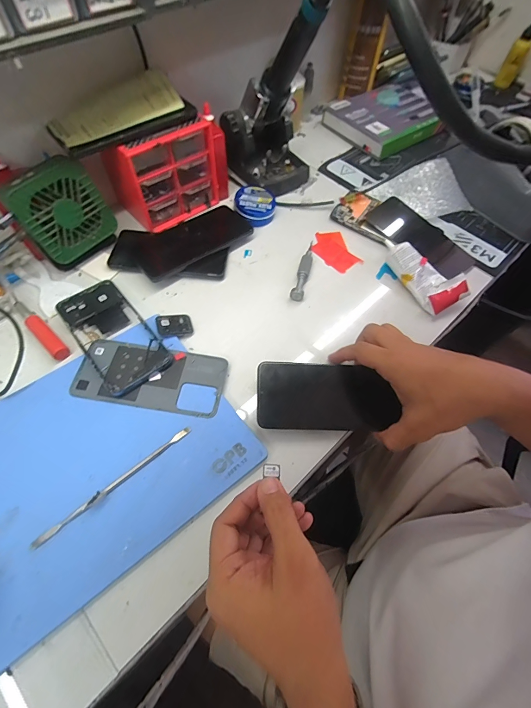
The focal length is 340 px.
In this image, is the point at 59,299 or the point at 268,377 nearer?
the point at 268,377

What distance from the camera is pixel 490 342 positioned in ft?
4.318

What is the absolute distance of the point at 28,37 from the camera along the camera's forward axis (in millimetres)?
272

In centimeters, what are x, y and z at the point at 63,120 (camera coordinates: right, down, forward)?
(-23.6, -27.3, 39.9)

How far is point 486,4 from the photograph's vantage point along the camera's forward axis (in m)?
0.733

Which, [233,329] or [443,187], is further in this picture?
[443,187]

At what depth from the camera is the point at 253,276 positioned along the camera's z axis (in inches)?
18.46

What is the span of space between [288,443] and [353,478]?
31.2 centimetres

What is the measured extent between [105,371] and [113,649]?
0.247 metres

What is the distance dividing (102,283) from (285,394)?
28.5 cm

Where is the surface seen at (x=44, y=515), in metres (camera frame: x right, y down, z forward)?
(-0.199, 0.146, 0.308)

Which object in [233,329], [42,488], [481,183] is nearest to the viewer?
[42,488]

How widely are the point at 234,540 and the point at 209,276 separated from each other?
32.2 cm

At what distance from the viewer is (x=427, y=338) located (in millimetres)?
425

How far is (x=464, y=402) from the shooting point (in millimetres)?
295

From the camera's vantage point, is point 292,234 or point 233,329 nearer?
point 233,329

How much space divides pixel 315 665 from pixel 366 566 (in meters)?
0.227

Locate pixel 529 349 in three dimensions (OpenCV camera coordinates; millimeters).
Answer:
(1008, -17, 1283)

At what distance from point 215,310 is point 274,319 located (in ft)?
0.250

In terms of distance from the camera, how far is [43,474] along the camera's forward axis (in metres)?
0.327

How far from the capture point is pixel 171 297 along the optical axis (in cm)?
44.6

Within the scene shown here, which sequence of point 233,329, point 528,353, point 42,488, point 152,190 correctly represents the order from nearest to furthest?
point 42,488
point 233,329
point 152,190
point 528,353

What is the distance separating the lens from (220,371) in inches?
15.22
